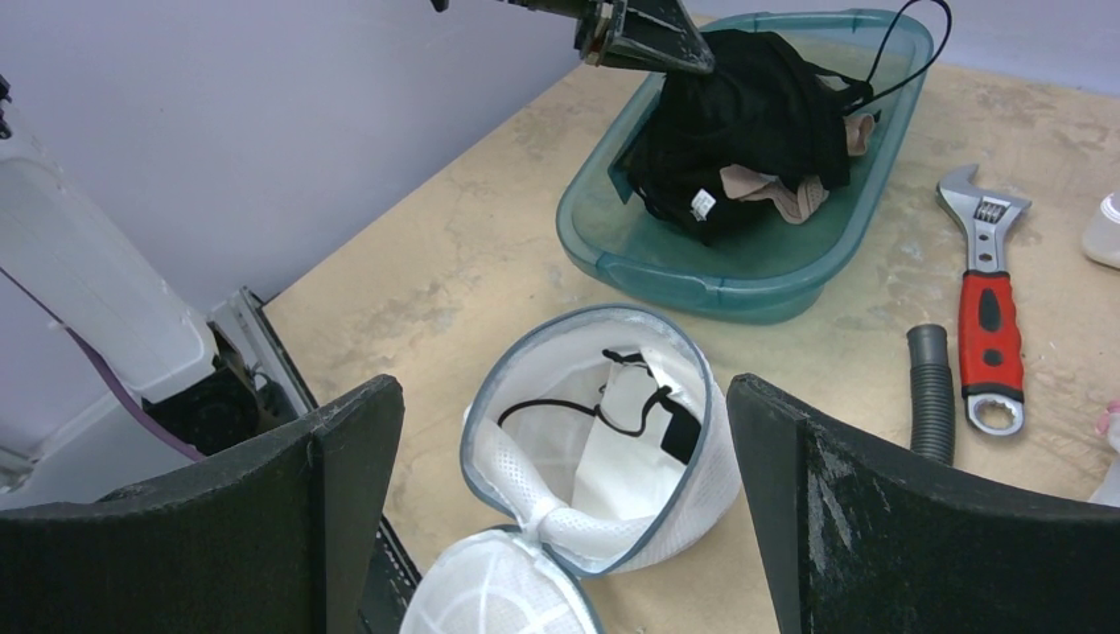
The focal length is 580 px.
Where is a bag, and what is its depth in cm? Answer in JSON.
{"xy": [596, 455], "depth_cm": 42.9}
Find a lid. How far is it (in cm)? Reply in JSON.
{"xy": [495, 588], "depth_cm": 36.6}
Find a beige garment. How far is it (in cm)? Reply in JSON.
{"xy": [748, 185], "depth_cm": 45.9}
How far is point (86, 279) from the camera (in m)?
0.349
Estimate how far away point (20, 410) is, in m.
0.635
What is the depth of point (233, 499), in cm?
7.5
